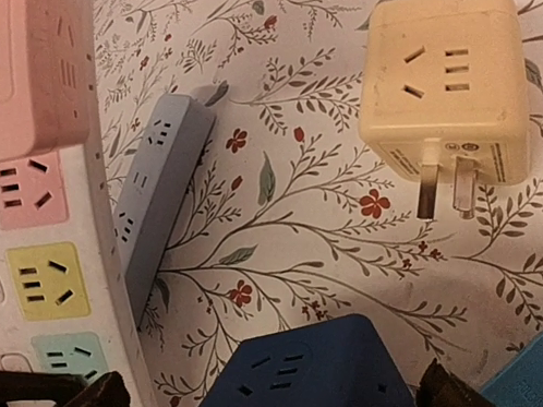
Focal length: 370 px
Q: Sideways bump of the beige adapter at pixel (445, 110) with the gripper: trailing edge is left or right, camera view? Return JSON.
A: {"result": "left"}
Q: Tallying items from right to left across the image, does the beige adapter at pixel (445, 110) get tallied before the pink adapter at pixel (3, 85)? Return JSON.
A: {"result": "yes"}
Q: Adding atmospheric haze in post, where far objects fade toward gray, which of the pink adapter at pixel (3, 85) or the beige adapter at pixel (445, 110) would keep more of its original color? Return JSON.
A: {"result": "the pink adapter"}
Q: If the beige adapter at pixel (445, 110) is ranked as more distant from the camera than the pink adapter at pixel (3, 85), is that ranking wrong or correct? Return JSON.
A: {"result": "correct"}
